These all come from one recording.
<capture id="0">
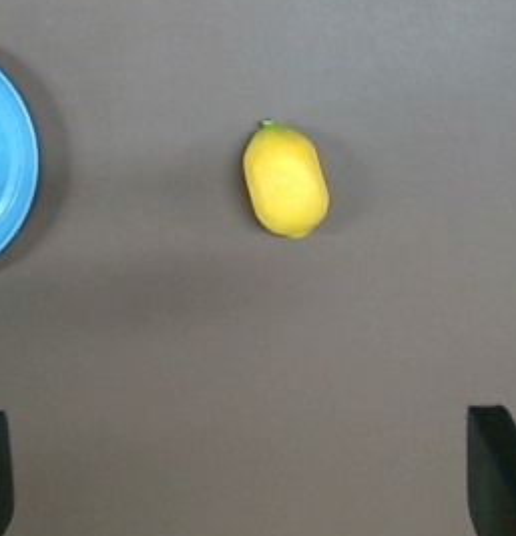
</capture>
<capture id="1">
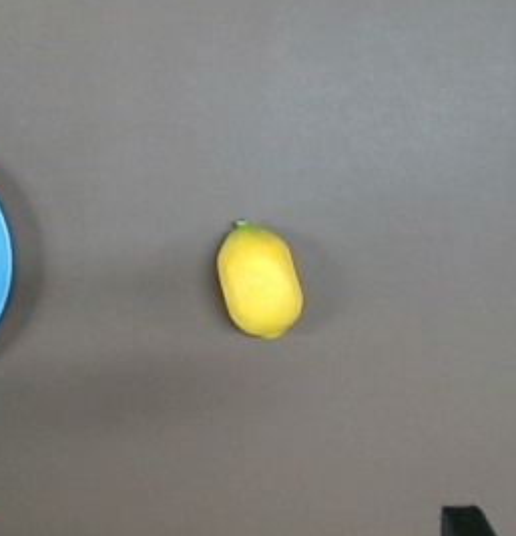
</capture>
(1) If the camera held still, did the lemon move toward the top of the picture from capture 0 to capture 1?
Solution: no
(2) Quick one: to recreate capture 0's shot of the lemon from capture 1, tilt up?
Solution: no
